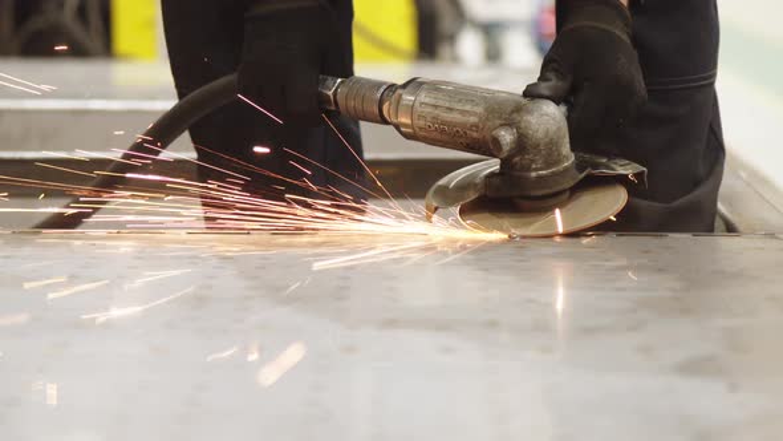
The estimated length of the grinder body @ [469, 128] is 0.3 m.
